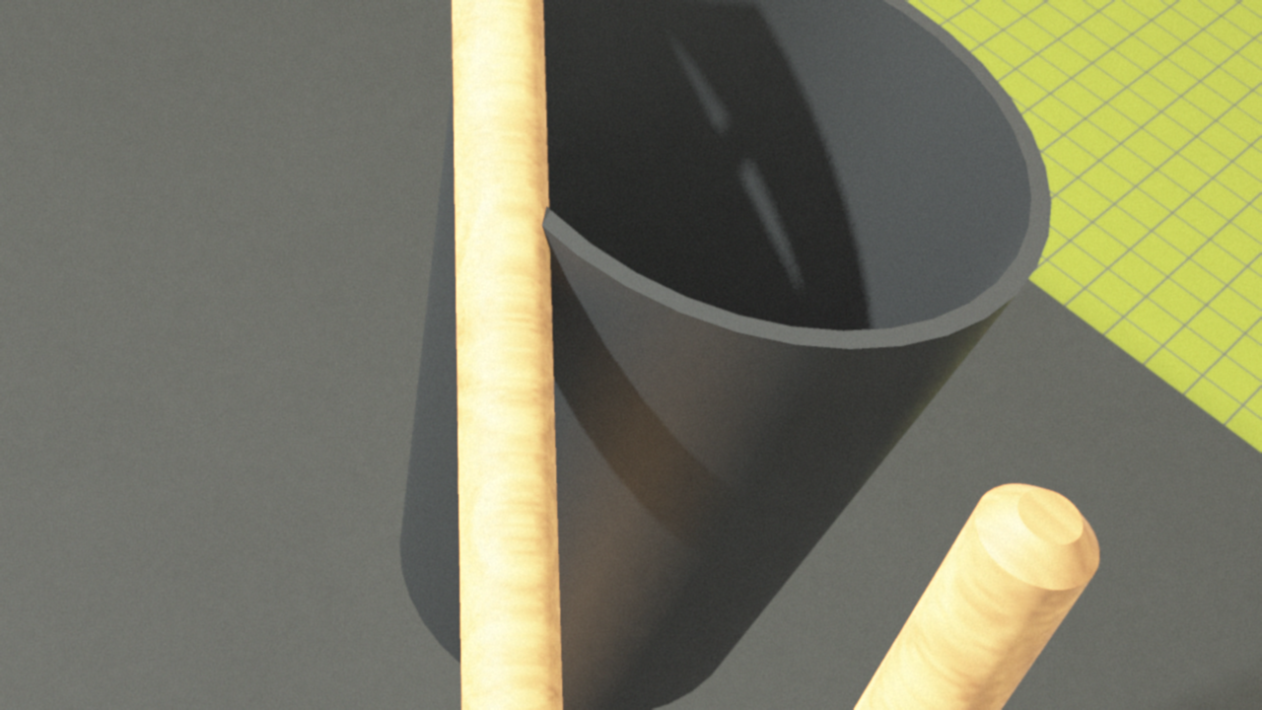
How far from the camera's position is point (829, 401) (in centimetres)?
28.0

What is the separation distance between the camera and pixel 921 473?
2.240ft

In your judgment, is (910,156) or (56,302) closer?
(910,156)

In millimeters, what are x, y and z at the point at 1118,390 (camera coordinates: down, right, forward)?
(12, 164, 735)

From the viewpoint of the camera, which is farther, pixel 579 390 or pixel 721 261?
pixel 721 261

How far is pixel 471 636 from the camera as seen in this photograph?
25.4cm

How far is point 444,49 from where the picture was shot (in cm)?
76.1

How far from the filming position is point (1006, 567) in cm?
13.5

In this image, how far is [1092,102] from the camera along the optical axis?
2290mm

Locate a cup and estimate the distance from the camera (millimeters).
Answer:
(753, 218), 351 millimeters

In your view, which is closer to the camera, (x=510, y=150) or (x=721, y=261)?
(x=510, y=150)

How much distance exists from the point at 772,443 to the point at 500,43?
63 millimetres

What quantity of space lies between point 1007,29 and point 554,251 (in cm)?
213.6

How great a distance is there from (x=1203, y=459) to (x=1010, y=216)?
1.450 feet

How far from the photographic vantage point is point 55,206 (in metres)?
0.66

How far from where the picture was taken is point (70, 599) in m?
0.57

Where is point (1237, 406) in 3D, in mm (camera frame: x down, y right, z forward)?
(48, 561, 2018)

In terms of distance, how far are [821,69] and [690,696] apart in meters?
0.30
